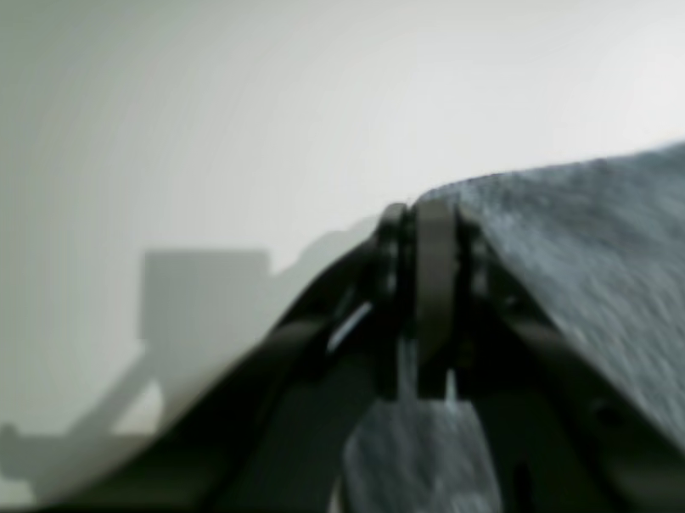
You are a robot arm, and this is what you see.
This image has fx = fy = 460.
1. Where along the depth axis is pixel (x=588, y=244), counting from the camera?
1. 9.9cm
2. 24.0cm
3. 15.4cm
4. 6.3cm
3. 15.4cm
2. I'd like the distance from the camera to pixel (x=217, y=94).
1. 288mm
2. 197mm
2. 197mm
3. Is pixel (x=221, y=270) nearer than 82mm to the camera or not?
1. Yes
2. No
2. No
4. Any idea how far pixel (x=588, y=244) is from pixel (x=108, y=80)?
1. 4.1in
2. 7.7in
2. 7.7in
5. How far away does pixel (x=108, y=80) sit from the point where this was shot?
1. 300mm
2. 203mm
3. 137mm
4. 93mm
2. 203mm
